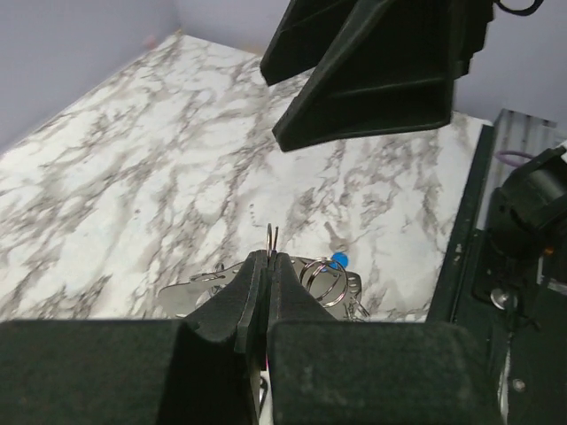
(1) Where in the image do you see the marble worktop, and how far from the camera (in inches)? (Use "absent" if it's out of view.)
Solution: x=133, y=150, 23 inches
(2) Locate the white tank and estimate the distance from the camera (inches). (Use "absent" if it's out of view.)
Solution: absent
